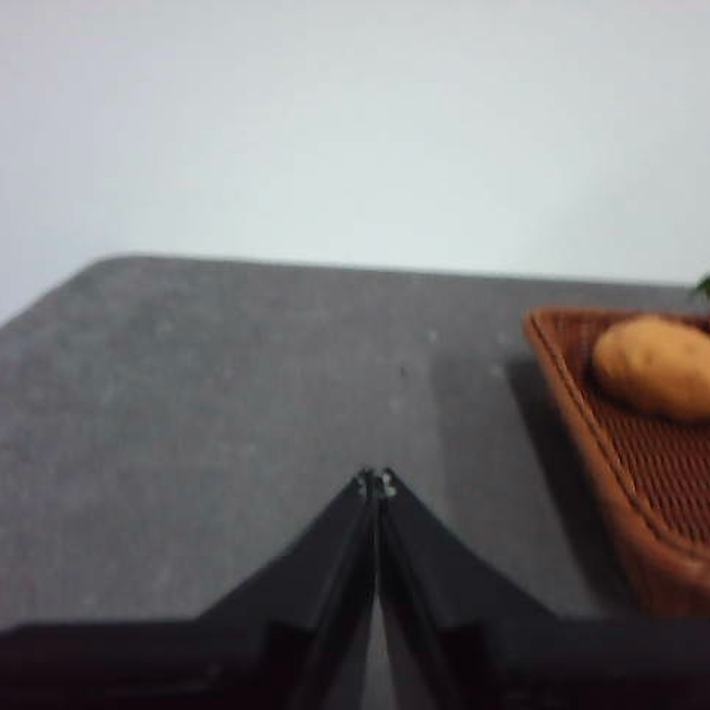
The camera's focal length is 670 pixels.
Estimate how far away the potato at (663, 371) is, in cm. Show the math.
Physical size ~ 6.4 cm
Edges: (651, 413), (677, 323)
Size in the image = sqrt((677 - 651)**2 + (413 - 323)**2) = 94 px
Depth = focal length * physical size / size in the image = 670 * 6.4 / 94 = 45.6 cm
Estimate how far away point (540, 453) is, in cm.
43.2
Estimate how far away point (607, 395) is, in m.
0.490
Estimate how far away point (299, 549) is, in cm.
9.7
